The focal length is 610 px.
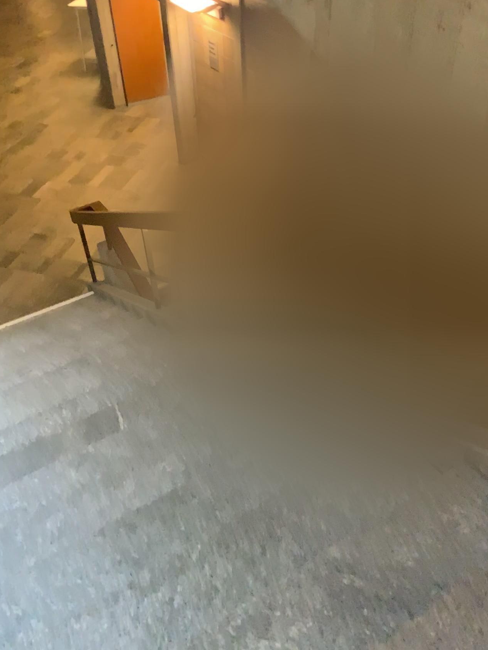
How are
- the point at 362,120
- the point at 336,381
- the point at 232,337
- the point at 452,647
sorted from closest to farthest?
the point at 452,647 < the point at 362,120 < the point at 336,381 < the point at 232,337

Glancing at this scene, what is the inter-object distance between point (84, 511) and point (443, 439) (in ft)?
4.55

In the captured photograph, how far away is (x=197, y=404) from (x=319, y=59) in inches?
66.9

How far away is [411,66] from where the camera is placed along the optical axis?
5.94 ft

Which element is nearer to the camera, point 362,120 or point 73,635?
point 73,635

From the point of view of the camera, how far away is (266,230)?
2.49m

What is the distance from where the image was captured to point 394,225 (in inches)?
74.9

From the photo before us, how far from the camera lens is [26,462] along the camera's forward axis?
9.78 feet

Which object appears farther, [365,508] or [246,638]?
[365,508]

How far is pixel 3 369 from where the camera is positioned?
4537 millimetres

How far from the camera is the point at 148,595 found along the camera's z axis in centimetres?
188

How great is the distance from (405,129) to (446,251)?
459 millimetres

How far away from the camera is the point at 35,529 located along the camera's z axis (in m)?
2.41

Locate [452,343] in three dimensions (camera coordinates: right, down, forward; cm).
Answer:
(66, 6, 196)

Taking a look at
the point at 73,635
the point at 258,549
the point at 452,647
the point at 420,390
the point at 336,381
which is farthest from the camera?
the point at 336,381

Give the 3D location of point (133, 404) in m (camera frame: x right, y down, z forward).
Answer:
(-0.59, 0.43, 3.30)

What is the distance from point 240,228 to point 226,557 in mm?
1318

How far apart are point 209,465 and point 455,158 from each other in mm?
1490

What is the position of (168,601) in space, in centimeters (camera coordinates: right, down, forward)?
(-22, 82, 184)

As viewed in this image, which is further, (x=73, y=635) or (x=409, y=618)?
(x=73, y=635)

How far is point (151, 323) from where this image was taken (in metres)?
4.56

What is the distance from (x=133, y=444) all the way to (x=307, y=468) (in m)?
0.91

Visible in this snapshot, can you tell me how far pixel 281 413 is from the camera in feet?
9.12
